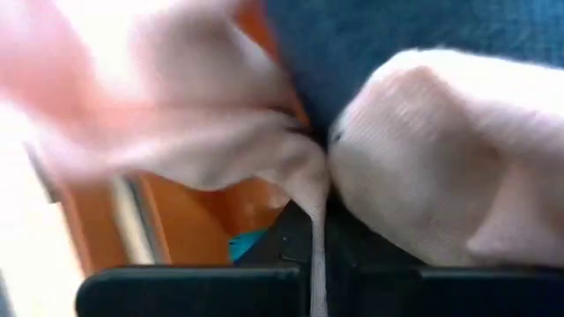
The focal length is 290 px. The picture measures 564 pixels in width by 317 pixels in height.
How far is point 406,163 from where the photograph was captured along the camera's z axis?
8.6 centimetres

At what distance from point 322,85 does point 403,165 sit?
3.9 cm

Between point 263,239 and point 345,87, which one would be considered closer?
point 263,239

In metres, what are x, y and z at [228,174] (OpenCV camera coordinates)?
(-0.023, 0.005, 0.116)

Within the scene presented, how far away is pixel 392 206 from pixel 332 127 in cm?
3.3

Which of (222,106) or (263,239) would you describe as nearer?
(263,239)

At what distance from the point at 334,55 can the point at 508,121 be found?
0.05 m

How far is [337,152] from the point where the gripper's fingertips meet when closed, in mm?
27

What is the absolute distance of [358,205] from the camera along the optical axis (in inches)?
3.69

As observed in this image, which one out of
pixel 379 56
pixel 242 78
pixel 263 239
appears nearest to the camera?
pixel 263 239

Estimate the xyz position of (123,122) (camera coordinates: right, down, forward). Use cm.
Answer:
(-7.4, -1.8, 13.0)

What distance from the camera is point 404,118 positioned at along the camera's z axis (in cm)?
8.6

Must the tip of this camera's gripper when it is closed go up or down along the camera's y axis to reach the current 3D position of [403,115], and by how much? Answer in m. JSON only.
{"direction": "up", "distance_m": 0.033}

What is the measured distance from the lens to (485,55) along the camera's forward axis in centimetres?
8.3

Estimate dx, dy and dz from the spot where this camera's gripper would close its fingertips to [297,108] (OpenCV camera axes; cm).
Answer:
(-0.5, -4.0, 0.2)

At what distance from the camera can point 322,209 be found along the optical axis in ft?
0.29

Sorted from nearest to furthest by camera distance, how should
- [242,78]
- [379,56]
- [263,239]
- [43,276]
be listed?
[263,239]
[379,56]
[242,78]
[43,276]

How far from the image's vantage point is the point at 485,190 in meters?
0.08

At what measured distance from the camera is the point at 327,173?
0.337 feet

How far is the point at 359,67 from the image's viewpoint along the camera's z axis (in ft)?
0.31

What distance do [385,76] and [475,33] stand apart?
2.8 cm

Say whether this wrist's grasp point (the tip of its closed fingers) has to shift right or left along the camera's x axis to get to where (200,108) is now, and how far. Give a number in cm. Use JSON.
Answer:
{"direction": "left", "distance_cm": 4.5}

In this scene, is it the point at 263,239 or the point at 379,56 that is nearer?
the point at 263,239

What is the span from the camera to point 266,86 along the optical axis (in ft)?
0.37

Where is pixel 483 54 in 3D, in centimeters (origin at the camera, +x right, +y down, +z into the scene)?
(5.9, -3.2, 8.4)

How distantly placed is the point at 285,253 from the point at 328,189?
0.04 metres
